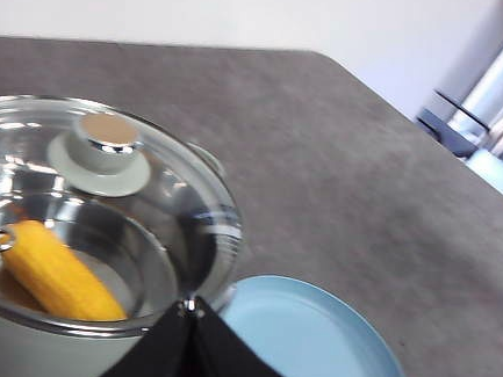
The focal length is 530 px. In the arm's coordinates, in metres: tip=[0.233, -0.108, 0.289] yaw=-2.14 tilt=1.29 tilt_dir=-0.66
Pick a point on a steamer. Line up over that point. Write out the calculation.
Steamer: at (30, 357)
Where the gripper would land: below the picture
Gap right in the picture ≈ -0.043 m
Gap up in the picture ≈ 0.095 m
Picture right, in the arm's axes = (cos(yaw), sin(yaw)) = (cos(-2.14), sin(-2.14)) = (-0.539, -0.842)
Picture up, in the arm's axes = (-sin(yaw), cos(yaw)) = (0.842, -0.539)
Move = gap right × picture right + gap up × picture up = -0.043 × (-0.539, -0.842) + 0.095 × (0.842, -0.539) = (0.103, -0.015) m
Goal = tip + move = (0.233, -0.108) + (0.103, -0.015) = (0.336, -0.123) m
Distance to move = √(0.103² + (-0.015)²) = 0.104 m
Lined up before moving (within 0.02 m)? 0.104 ≥ 0.02, so no
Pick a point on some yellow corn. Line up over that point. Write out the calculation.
Yellow corn: at (60, 274)
Where the gripper would land: below the picture
Gap right in the picture ≈ -0.039 m
Gap up in the picture ≈ 0.180 m
Picture right, in the arm's axes = (cos(yaw), sin(yaw)) = (cos(-2.14), sin(-2.14)) = (-0.539, -0.842)
Picture up, in the arm's axes = (-sin(yaw), cos(yaw)) = (0.842, -0.539)
Move = gap right × picture right + gap up × picture up = -0.039 × (-0.539, -0.842) + 0.180 × (0.842, -0.539) = (0.173, -0.064) m
Goal = tip + move = (0.233, -0.108) + (0.173, -0.064) = (0.406, -0.172) m
Distance to move = √(0.173² + (-0.064)²) = 0.184 m
Lined up before moving (within 0.02 m)? 0.184 ≥ 0.02, so no
